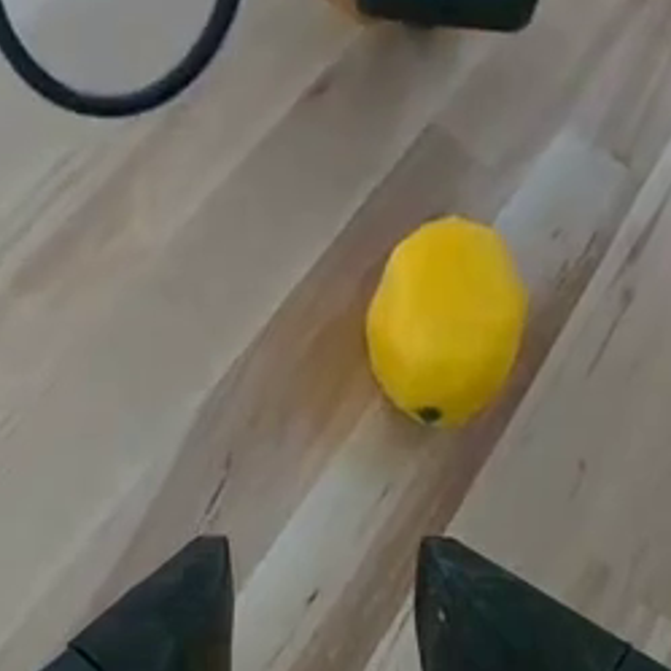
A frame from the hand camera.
What's the minimum gripper opening that fits around the lemon at [448, 305]?
[A] 0.04 metres
[B] 0.42 metres
[C] 0.20 metres
[D] 0.09 metres
Answer:
[A] 0.04 metres
Give me a length estimate for the lemon at [448, 305].
[A] 0.12 metres
[B] 0.03 metres
[C] 0.06 metres
Answer:
[C] 0.06 metres
